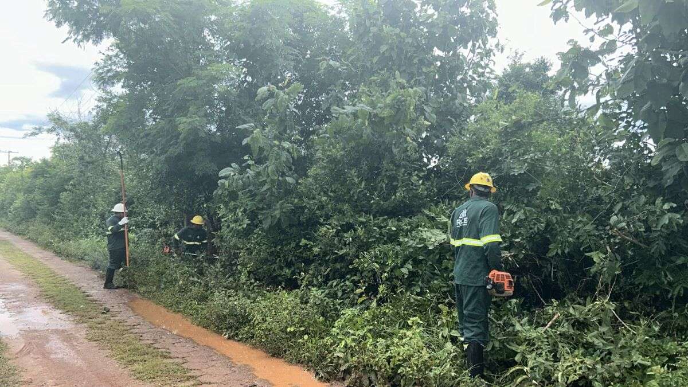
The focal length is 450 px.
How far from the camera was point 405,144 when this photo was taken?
641 centimetres

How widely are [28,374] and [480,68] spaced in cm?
749

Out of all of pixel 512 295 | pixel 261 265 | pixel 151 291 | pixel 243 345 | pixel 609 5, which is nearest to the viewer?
pixel 609 5

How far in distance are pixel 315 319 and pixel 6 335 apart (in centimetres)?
425

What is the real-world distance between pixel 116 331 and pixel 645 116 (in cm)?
679

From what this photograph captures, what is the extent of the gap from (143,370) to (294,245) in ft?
9.04

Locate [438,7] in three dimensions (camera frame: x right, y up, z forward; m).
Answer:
(1.53, 3.01, 7.27)

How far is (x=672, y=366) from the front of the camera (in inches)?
139

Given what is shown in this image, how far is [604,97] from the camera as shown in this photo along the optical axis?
452 cm

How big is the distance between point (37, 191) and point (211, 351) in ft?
67.0

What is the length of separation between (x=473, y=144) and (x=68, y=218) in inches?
685

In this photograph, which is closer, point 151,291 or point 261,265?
point 261,265

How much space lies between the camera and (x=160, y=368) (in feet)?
15.8

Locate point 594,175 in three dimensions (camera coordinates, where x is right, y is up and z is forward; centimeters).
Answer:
(276, 20, 494)

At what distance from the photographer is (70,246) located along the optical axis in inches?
583

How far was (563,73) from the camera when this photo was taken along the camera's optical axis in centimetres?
419

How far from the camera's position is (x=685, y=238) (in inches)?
162

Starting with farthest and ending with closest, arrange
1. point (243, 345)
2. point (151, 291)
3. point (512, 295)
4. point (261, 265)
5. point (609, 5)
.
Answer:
point (151, 291) > point (261, 265) > point (243, 345) > point (512, 295) > point (609, 5)

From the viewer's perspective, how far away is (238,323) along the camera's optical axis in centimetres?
614

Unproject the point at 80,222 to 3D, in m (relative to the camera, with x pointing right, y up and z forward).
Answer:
(-9.83, -1.09, 16.77)

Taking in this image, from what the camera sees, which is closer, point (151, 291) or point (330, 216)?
point (330, 216)

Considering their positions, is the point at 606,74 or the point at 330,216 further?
the point at 330,216

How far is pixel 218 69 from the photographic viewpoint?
7734 millimetres
